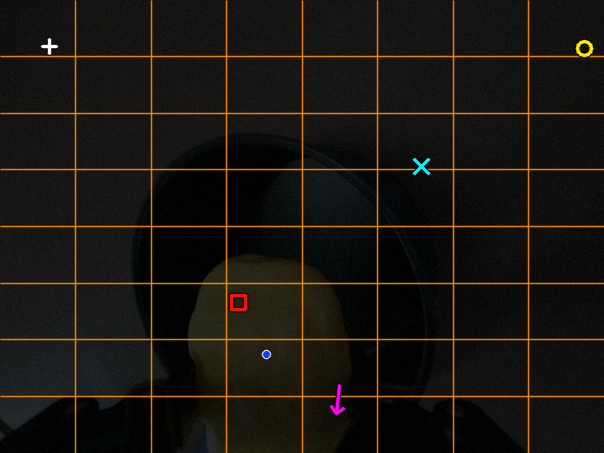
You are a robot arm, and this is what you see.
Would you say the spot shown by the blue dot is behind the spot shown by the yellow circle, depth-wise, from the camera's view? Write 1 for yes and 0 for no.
0

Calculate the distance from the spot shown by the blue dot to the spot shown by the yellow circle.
roughly 202 mm

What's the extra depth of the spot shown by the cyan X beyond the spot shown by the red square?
roughly 95 mm

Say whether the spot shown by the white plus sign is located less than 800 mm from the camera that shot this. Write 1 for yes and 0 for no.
1

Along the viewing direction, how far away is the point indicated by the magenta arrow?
roughly 126 mm

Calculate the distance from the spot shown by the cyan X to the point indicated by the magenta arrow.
roughly 149 mm

